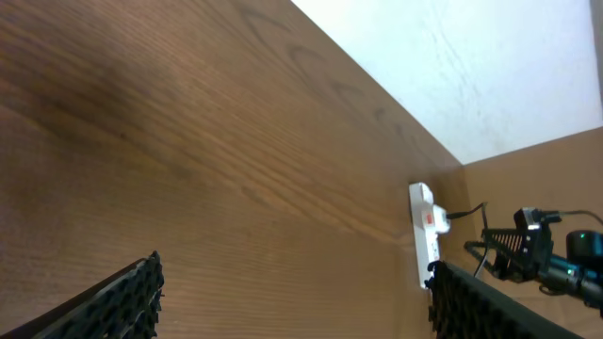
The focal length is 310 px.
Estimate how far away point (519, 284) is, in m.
0.819
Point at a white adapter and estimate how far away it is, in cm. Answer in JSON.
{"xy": [430, 221], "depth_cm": 59.6}
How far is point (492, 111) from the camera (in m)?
0.779
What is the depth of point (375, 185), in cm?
55.3
